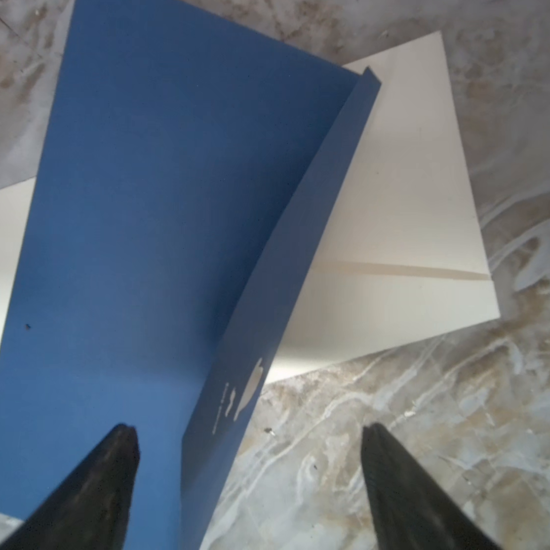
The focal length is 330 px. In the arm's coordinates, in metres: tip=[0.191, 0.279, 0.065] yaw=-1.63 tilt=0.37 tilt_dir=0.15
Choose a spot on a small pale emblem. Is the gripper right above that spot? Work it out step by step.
Small pale emblem: at (249, 387)
Where the gripper would land: (260, 385)
Gap right in the image ≈ -0.004 m
Gap up in the image ≈ 0.001 m
Image right, in the arm's axes = (cos(yaw), sin(yaw)) = (cos(-1.63), sin(-1.63)) = (-0.059, -0.998)
Image up, in the arm's axes = (-sin(yaw), cos(yaw)) = (0.998, -0.059)
Move = gap right × image right + gap up × image up = -0.004 × (-0.059, -0.998) + 0.001 × (0.998, -0.059) = (0.001, 0.004) m
Target = tip + move = (0.191, 0.279) + (0.001, 0.004) = (0.192, 0.283) m
Distance to move = √(0.001² + 0.004²) = 0.004 m
Lined up (within 0.02 m)? 0.004 < 0.02, so yes
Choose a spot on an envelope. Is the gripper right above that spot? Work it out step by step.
Envelope: at (153, 214)
Where the gripper would land: (260, 385)
Gap right in the image ≈ -0.044 m
Gap up in the image ≈ 0.061 m
Image right, in the arm's axes = (cos(yaw), sin(yaw)) = (cos(-1.63), sin(-1.63)) = (-0.059, -0.998)
Image up, in the arm's axes = (-sin(yaw), cos(yaw)) = (0.998, -0.059)
Move = gap right × image right + gap up × image up = -0.044 × (-0.059, -0.998) + 0.061 × (0.998, -0.059) = (0.063, 0.040) m
Target = tip + move = (0.191, 0.279) + (0.063, 0.040) = (0.254, 0.319) m
Distance to move = √(0.063² + 0.040²) = 0.075 m
Lined up (within 0.02 m)? 0.075 ≥ 0.02, so no
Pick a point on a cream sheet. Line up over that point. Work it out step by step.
Cream sheet: at (399, 214)
Where the gripper would land: (260, 385)
Gap right in the image ≈ 0.056 m
Gap up in the image ≈ 0.060 m
Image right, in the arm's axes = (cos(yaw), sin(yaw)) = (cos(-1.63), sin(-1.63)) = (-0.059, -0.998)
Image up, in the arm's axes = (-sin(yaw), cos(yaw)) = (0.998, -0.059)
Move = gap right × image right + gap up × image up = 0.056 × (-0.059, -0.998) + 0.060 × (0.998, -0.059) = (0.057, -0.059) m
Target = tip + move = (0.191, 0.279) + (0.057, -0.059) = (0.248, 0.220) m
Distance to move = √(0.057² + (-0.059)²) = 0.082 m
Lined up before the move (within 0.02 m)? 0.082 ≥ 0.02, so no
